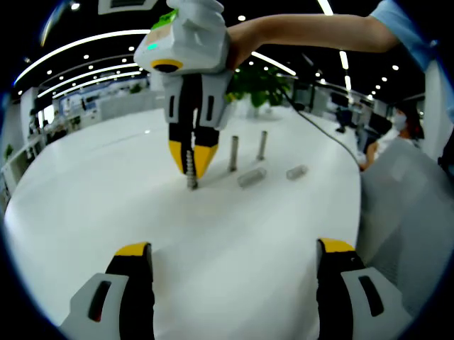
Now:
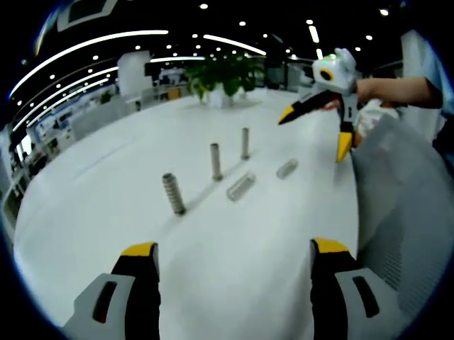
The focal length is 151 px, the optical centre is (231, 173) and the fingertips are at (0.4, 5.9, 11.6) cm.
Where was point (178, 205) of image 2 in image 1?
[193, 179]
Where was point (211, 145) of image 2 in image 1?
[232, 137]
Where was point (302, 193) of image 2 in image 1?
[308, 193]
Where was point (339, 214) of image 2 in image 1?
[342, 220]
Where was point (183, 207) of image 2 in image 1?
[196, 182]
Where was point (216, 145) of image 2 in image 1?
[236, 138]
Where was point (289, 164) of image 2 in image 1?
[299, 169]
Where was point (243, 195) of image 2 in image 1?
[253, 185]
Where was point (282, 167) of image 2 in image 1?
[293, 170]
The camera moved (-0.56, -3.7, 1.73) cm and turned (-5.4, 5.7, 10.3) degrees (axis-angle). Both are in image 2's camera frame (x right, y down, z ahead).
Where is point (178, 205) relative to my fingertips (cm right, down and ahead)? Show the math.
Same point in image 1: (193, 179)
Lens distortion: small
With the camera's turn undone = (193, 179) rotated by (5.4, -5.7, -10.3) degrees = (177, 173)
Shift in y = 173 - 205 = -32 px
Pixels from centre = 173 - 173 = 0 px
Depth = (focal length · move down - pixels from centre · move ahead) / shift = (151 · (-3.7) - 0 · 1.73) / (-32) = (-558.7 - 0) / (-32) = -558.7 / (-32) = 17.5 cm
Right of the camera ≈ -6.5 cm
Down from the camera ≈ 3.9 cm
Offset = (right, down, depth) - fingertips = (-6.5, 3.9, 17.5) - (0.4, 5.9, 11.6) = (-6.9, -2.0, 5.9) cm
Between the fingers? no
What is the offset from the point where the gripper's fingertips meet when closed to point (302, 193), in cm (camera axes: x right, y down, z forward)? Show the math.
Same point in image 1: (308, 193)
Lens distortion: small
With the camera's turn undone = (308, 193) rotated by (5.4, -5.7, -10.3) degrees = (291, 166)
Shift in y = 166 - 193 = -27 px
Pixels from centre = 166 - 173 = -7 px
Depth = (focal length · move down - pixels from centre · move ahead) / shift = (151 · (-3.7) - (-7) · 1.73) / (-27) = (-558.7 - (-12.11)) / (-27) = -546.59 / (-27) = 20.2 cm
Right of the camera ≈ 10.3 cm
Down from the camera ≈ 2.9 cm
Offset = (right, down, depth) - fingertips = (10.3, 2.9, 20.2) - (0.4, 5.9, 11.6) = (9.9, -3.0, 8.6) cm
Between the fingers? no
